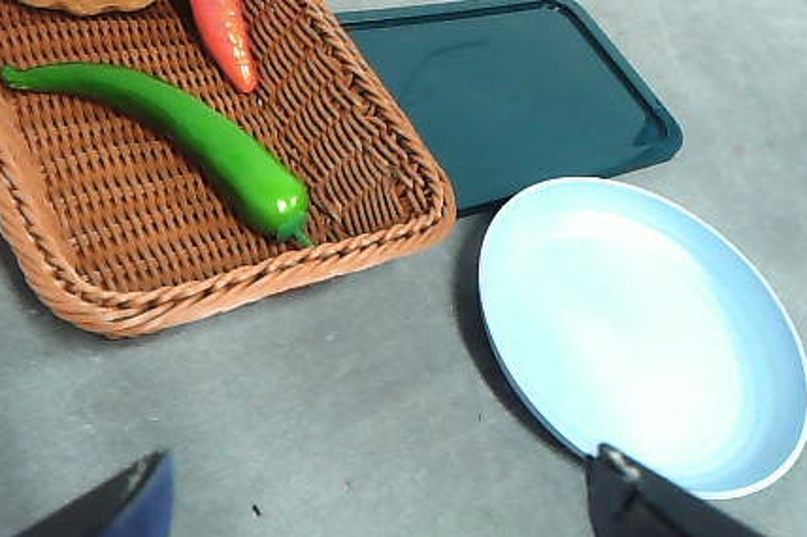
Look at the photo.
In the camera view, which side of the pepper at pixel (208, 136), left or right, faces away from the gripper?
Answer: Left
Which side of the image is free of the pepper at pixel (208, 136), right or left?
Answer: Right
